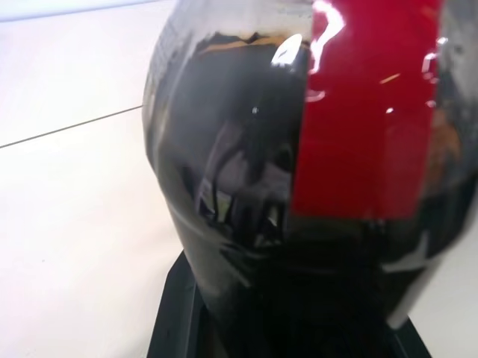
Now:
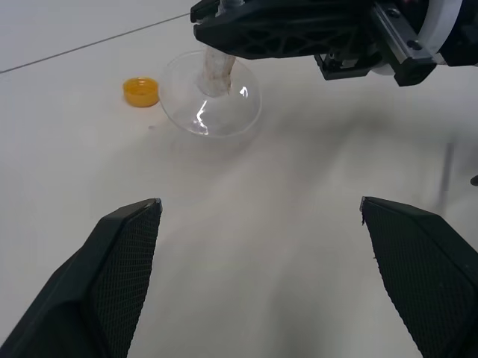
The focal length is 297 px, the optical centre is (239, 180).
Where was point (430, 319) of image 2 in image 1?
on the gripper
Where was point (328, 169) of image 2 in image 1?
out of view
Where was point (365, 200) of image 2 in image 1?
on the gripper
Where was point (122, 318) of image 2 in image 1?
on the gripper
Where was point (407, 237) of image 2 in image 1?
on the gripper
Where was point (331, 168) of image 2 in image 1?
out of view
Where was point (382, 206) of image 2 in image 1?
on the gripper
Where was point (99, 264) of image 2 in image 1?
on the gripper
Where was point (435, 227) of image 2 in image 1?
on the gripper
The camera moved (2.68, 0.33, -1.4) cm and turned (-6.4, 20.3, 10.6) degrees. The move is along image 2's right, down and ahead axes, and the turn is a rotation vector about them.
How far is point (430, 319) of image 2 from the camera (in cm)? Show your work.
Match in image 1: it moves with the camera, so can't triangulate
Depth by eye ≈ 6.7 cm
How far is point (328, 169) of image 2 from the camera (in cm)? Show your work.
Match in image 1: out of view, so can't triangulate
Depth by eye ≈ 25.5 cm
